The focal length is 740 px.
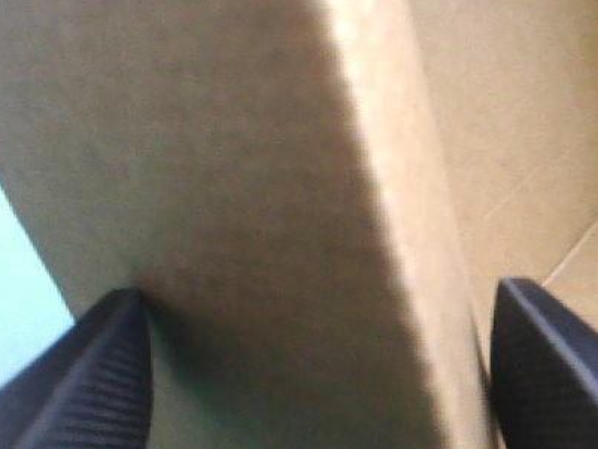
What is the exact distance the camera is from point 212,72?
83mm

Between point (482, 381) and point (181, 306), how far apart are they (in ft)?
0.155

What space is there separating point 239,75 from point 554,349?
0.052 meters

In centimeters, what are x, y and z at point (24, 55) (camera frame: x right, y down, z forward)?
(-4.1, -2.5, 10.8)

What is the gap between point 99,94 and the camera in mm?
101

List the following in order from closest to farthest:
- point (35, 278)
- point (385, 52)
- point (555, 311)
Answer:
1. point (385, 52)
2. point (555, 311)
3. point (35, 278)

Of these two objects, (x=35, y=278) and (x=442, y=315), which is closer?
(x=442, y=315)

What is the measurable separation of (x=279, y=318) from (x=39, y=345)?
0.415m

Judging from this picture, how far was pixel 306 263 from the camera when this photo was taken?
0.091 metres

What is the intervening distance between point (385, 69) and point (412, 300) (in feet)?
0.087

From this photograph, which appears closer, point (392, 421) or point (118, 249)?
point (392, 421)

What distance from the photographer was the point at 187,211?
0.102m

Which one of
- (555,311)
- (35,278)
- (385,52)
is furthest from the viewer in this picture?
(35,278)

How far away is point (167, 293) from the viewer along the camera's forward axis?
0.119 m

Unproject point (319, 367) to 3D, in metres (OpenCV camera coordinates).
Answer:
(0.003, 0.019, 0.101)

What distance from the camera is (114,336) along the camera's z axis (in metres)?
0.102

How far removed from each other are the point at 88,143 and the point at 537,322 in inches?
2.71

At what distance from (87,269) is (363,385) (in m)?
0.061

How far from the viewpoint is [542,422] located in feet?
0.330

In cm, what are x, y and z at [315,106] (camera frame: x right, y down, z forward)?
(0.2, -1.2, 7.7)

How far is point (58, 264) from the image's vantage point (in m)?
0.144

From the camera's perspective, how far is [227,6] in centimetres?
7.6

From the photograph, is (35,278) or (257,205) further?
(35,278)
